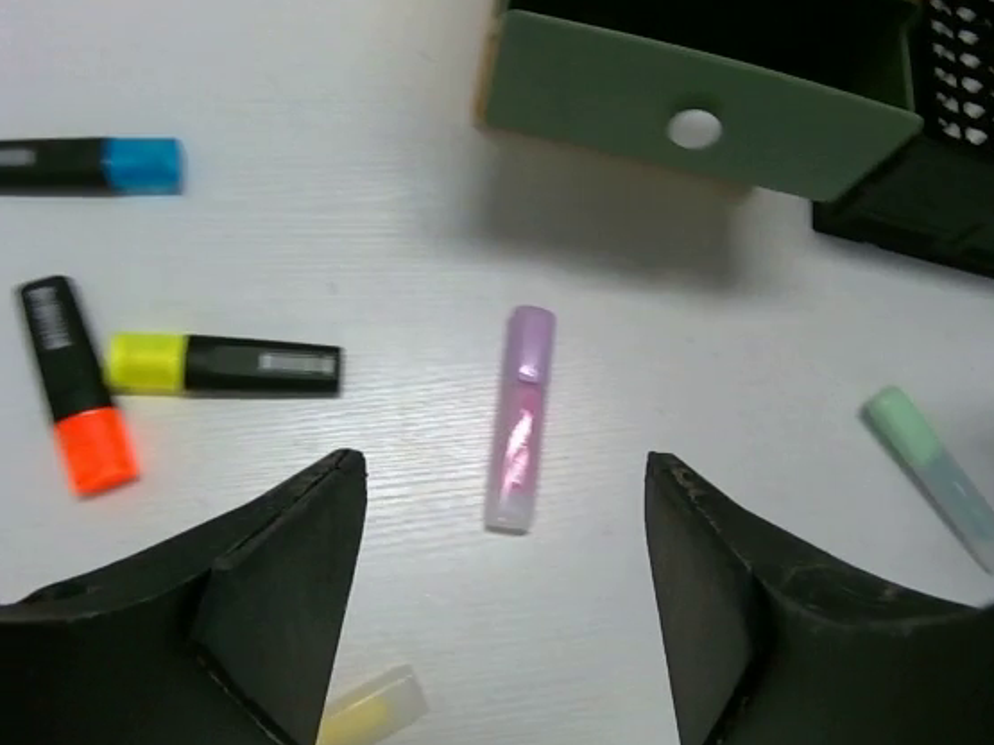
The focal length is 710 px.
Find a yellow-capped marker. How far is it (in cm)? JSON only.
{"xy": [228, 364], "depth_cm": 33.1}
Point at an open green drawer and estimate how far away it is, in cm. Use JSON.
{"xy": [702, 113], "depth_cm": 29.9}
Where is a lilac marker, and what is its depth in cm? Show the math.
Location: (520, 418)
Opposite edges: (506, 532), (532, 306)
Span in the image = √((532 − 506)² + (532 − 306)²) = 227 px
Real span ≈ 11.8 cm
Distance = focal length × real span ÷ span in the image = 710 × 11.8 ÷ 227 = 36.9 cm
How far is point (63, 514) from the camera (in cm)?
31.1
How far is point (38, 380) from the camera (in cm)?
32.4
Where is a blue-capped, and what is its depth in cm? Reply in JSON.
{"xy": [76, 165], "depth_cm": 34.4}
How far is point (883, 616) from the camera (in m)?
0.063
